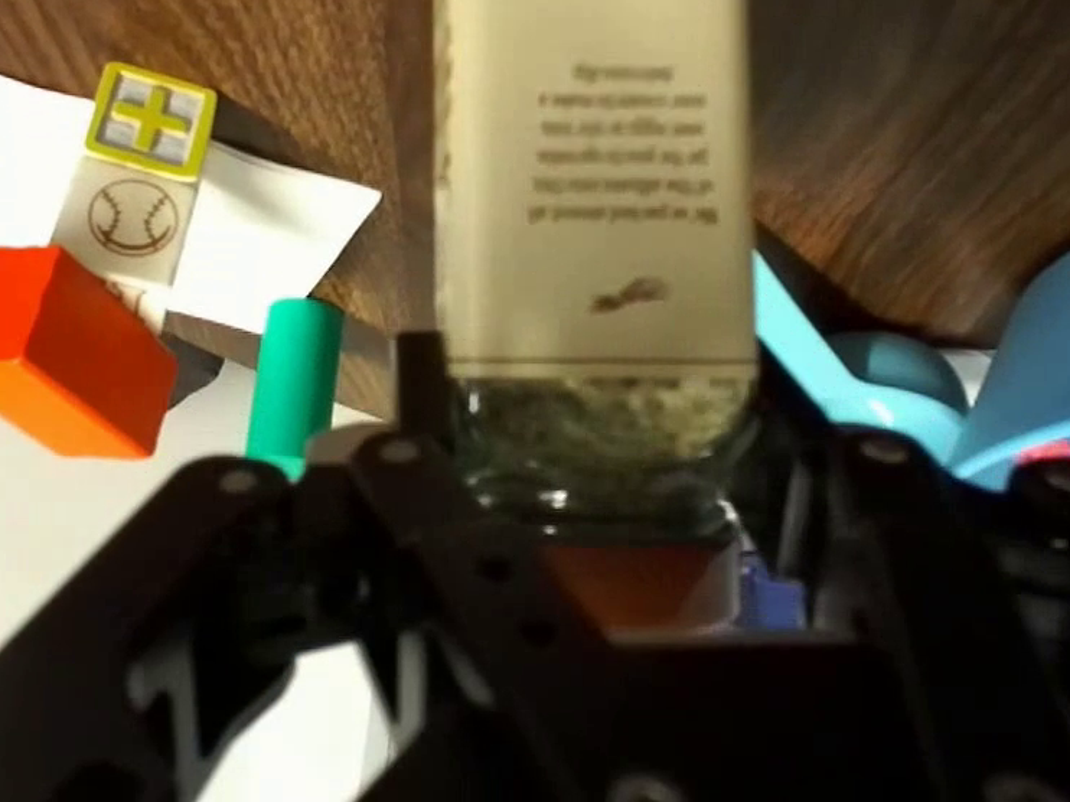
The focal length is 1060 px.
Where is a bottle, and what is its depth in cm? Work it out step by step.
Pixel: (589, 3)
Endpoints: (436, 209), (749, 199)
Apparent size = sqrt((749 - 436)^2 + (209 - 199)^2) = 313 px
True size: about 4.2 cm
Distance from the camera = focal length * true size / apparent size = 1060 * 4.2 / 313 = 14.2 cm
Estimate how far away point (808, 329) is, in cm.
30.2
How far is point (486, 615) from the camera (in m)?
0.090
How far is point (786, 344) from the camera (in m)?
0.307
